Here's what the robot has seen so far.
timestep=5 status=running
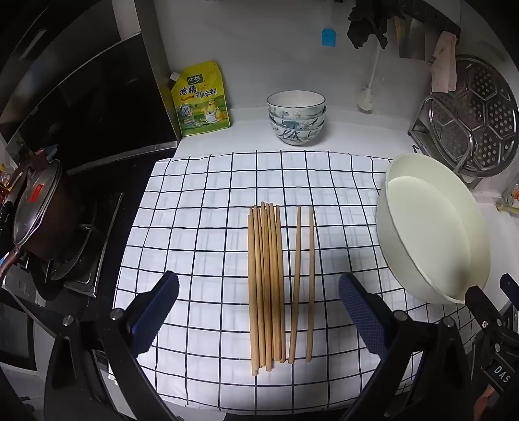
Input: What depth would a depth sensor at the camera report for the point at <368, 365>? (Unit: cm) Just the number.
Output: 18.9
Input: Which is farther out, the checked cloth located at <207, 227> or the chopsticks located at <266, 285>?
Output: checked cloth
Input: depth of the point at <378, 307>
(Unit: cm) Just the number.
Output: 7.1
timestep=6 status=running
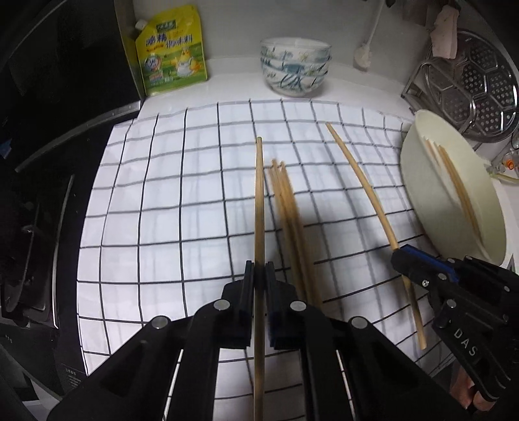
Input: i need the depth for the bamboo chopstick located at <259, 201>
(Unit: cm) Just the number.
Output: 16.4
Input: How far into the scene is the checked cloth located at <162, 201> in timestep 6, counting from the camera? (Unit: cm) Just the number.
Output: 20.1
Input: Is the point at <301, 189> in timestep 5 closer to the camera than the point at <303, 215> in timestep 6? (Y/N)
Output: N.
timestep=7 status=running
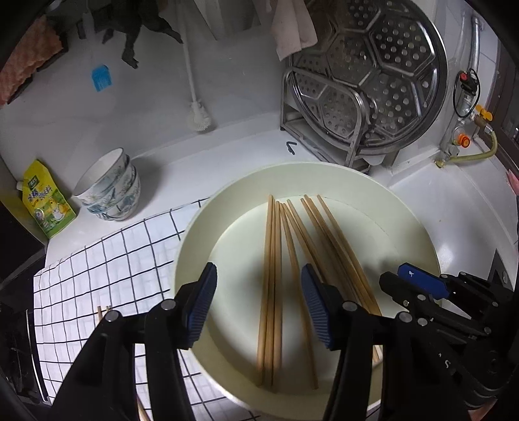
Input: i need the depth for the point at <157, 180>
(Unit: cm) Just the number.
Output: 36.5
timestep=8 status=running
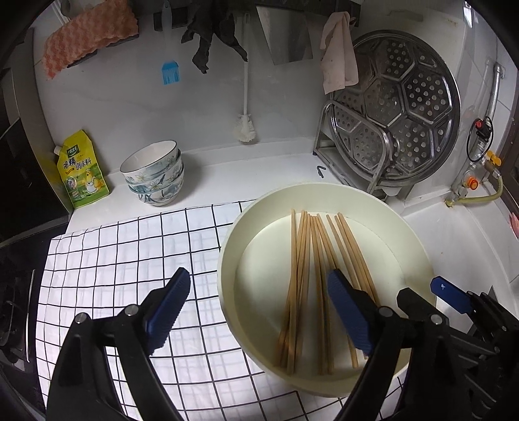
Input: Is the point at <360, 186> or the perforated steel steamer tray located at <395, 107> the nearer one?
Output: perforated steel steamer tray located at <395, 107>
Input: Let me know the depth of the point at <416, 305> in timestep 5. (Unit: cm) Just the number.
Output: 22.6
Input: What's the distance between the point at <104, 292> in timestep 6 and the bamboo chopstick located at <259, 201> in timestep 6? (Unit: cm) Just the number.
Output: 18.5
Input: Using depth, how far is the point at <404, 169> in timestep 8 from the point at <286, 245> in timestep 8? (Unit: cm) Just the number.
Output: 24.3
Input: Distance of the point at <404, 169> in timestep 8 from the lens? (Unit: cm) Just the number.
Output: 26.8
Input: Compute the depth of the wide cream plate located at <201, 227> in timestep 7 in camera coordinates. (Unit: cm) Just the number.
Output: 21.5
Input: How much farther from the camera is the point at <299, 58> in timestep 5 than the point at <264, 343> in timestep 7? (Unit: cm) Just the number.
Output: 15.6
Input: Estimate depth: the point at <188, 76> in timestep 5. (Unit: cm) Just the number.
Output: 35.6
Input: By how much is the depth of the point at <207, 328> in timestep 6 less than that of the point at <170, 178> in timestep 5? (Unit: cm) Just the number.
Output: 30.7
